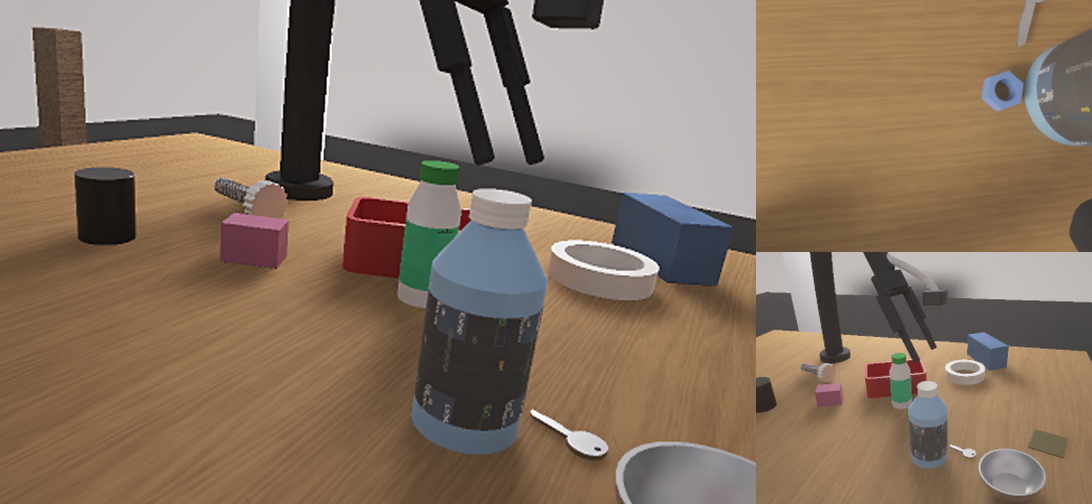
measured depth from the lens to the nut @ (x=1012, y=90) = 9.1 in
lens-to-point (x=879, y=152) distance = 8.7 in
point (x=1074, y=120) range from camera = 7.8 in
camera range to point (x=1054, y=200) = 9.4 in
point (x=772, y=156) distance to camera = 8.3 in
